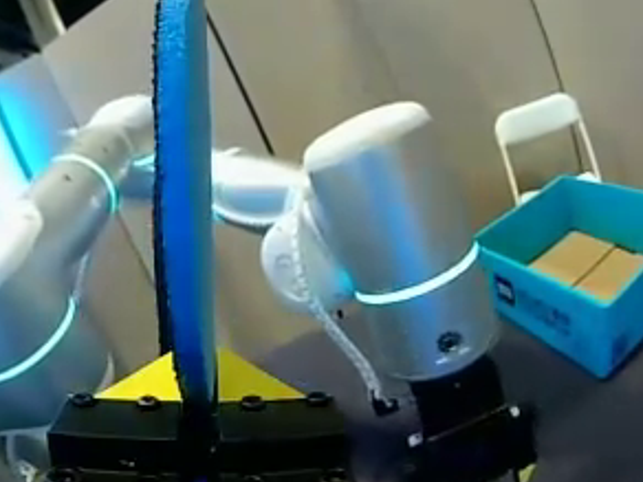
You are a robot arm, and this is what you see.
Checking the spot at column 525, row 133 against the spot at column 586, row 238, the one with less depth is the spot at column 586, row 238.
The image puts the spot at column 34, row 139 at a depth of 5.5 ft.
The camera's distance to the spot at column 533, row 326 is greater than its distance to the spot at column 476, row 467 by 1.4 ft.
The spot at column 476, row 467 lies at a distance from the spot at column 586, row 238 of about 2.5 ft.
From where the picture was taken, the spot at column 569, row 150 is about 6.8 ft away.
